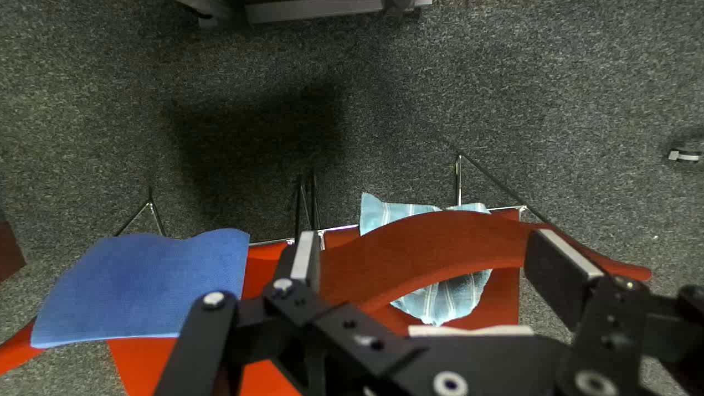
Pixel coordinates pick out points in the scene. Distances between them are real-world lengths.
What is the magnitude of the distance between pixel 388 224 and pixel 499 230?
197 millimetres

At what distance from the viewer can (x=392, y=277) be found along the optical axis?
1.683ft

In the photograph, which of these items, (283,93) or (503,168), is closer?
(283,93)

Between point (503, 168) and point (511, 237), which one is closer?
point (511, 237)

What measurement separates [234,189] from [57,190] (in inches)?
20.63

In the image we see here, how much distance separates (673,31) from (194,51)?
141.5 centimetres

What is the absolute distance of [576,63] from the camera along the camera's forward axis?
1.164 m

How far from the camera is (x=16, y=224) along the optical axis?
3.785 feet

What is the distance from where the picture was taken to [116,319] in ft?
1.506

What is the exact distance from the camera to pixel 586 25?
44.45 inches

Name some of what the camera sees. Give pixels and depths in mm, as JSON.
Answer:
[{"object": "striped towel", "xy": [442, 298], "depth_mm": 774}, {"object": "floor", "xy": [496, 110], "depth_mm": 1186}, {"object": "blue towel", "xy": [147, 286], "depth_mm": 504}, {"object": "dark red backrest", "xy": [423, 247], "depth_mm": 569}]

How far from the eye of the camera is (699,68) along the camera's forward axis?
1209mm

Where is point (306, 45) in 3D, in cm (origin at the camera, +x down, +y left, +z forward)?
(-43.0, 13.0, 106.9)

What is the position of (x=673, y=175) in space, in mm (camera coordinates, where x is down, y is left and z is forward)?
(-78, -1108, 1326)

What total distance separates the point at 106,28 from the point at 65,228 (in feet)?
2.043

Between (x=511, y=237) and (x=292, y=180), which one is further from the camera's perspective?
(x=292, y=180)

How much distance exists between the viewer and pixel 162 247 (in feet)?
1.910

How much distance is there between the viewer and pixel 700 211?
1.385 metres
